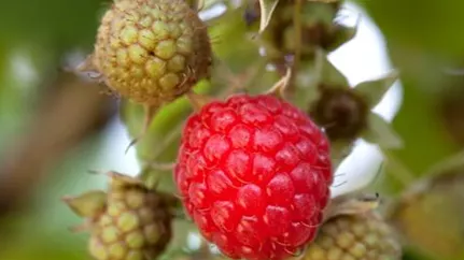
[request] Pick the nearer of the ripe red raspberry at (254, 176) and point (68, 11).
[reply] The ripe red raspberry at (254, 176)
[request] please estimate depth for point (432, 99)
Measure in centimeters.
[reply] Roughly 28.3 centimetres
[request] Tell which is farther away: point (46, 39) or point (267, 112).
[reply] Point (46, 39)
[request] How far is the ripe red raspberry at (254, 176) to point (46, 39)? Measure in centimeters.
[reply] Roughly 11.6 centimetres
